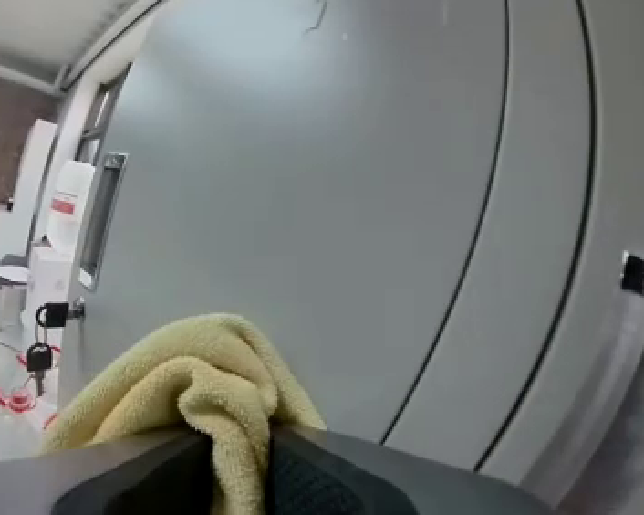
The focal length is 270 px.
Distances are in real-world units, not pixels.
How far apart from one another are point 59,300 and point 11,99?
13.048 ft

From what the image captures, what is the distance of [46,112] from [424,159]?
515.5cm

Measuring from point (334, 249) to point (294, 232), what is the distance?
18 millimetres

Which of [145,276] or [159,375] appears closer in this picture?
[159,375]

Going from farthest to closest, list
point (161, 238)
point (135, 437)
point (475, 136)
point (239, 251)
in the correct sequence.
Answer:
point (161, 238) > point (239, 251) > point (475, 136) > point (135, 437)

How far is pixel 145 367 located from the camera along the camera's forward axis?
7.9 cm

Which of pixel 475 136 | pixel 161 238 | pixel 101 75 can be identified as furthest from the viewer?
pixel 101 75

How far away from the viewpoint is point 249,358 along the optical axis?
0.10m

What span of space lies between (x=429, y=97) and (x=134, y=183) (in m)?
0.18

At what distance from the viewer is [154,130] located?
0.525ft

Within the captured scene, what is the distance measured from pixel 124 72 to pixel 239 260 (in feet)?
11.59

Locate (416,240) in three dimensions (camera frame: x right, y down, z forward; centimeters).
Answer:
(3.1, -0.6, 9.2)

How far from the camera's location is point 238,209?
12.2cm

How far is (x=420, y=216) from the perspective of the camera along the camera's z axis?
9.3 cm

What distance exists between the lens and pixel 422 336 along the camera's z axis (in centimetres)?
8.6

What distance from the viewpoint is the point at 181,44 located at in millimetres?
167

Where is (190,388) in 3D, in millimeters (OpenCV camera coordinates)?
(-41, 43, 77)

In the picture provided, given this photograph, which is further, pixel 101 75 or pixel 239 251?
pixel 101 75

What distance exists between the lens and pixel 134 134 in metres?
0.17

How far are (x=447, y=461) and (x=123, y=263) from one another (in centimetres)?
19.9

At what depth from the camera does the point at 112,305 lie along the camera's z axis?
150 millimetres

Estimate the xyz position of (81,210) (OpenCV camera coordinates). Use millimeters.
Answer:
(-1162, -268, 1025)

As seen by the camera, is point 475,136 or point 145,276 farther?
point 145,276
